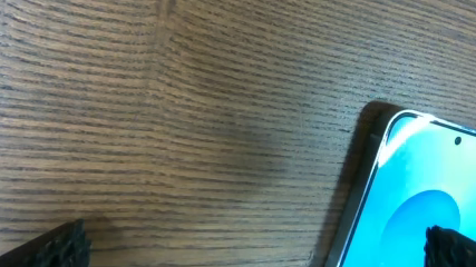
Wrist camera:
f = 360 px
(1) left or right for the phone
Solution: right
